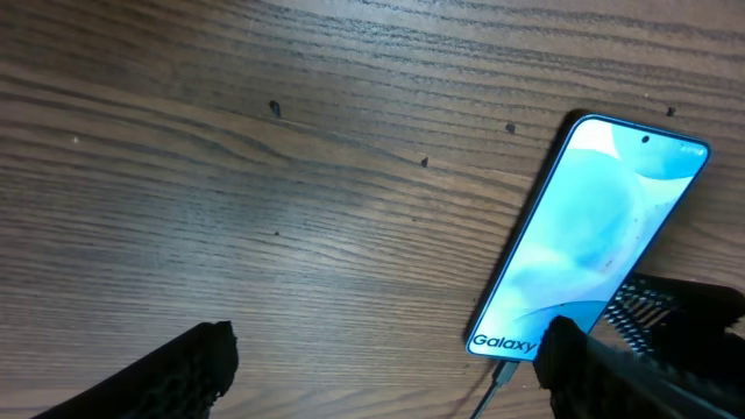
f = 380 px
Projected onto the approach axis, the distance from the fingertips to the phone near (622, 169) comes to 11.0 cm.
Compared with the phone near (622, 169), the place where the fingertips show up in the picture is lower.
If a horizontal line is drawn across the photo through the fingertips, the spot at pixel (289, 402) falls below it.
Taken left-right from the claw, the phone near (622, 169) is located 12.7 cm right.
